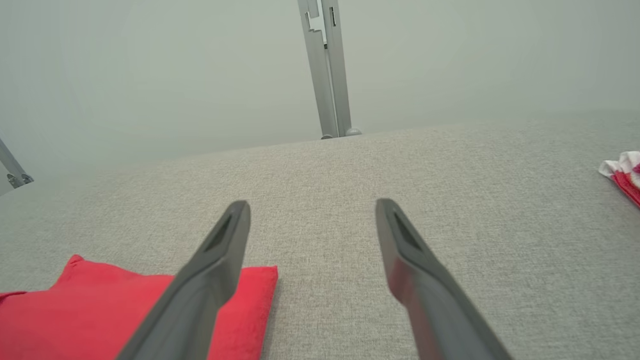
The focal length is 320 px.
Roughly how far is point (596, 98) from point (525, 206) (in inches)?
17.65

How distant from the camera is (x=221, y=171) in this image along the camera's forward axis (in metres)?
0.41

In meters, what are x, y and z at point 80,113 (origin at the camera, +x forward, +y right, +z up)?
(0.721, -0.588, 0.163)

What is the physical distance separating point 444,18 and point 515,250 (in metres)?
0.42

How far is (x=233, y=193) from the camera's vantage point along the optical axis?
35.1 centimetres

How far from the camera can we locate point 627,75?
521 mm

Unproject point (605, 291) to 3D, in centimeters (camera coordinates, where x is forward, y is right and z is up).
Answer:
(20.0, 18.0, -7.1)

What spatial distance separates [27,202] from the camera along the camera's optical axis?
1.417 ft

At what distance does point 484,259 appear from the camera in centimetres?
23.0

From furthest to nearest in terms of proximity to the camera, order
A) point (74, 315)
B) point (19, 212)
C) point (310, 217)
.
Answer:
point (19, 212) > point (310, 217) > point (74, 315)

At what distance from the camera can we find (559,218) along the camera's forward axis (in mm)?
253

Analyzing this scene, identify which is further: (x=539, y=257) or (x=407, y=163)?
(x=407, y=163)

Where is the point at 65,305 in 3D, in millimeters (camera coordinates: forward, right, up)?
(200, -176, -87)

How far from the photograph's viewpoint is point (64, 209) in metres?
0.39

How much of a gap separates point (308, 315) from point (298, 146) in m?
0.27

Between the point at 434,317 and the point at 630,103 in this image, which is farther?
the point at 630,103

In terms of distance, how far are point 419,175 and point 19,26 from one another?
851mm

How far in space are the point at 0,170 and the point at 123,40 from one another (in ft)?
2.16

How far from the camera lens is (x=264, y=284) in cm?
21.5

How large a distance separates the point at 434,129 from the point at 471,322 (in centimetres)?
37.7

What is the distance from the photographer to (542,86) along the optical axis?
55.5cm

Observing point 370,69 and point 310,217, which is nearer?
point 310,217

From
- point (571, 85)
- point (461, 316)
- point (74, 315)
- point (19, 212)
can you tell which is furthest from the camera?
point (571, 85)
